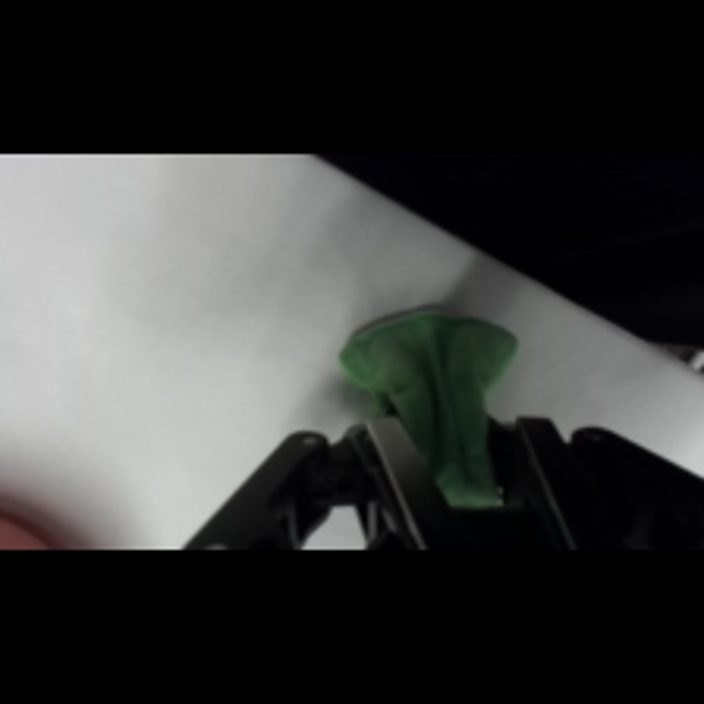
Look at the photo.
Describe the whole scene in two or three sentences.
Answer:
A black gripper holds a piece of thin green material that looks like cloth above a white surface. The area past the edge of the white surface is very dark. Part of a blurry reddish object shows at the lower left.
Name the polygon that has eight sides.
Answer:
Octagon
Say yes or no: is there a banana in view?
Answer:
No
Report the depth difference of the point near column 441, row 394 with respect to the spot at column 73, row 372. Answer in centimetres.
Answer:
Approx. -4.1 cm.
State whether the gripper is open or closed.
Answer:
Closed on a green item
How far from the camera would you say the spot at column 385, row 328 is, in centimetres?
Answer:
Approx. 15.0 cm.
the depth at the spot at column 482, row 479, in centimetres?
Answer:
Approx. 12.3 cm.
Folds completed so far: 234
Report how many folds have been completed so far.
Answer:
234 folds
